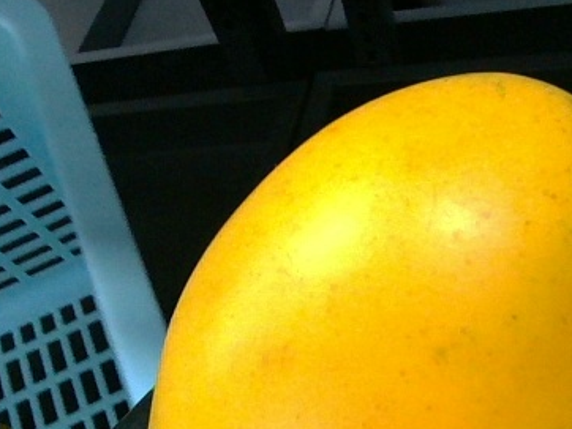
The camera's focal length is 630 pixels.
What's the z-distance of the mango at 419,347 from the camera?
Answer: Maybe 5.9 cm.
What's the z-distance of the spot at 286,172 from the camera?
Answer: Maybe 7.4 cm.
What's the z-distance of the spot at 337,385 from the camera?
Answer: Maybe 6.0 cm.
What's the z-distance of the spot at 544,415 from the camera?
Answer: Maybe 5.8 cm.
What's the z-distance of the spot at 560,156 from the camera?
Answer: Maybe 6.6 cm.
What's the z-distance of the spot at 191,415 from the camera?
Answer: Maybe 6.6 cm.
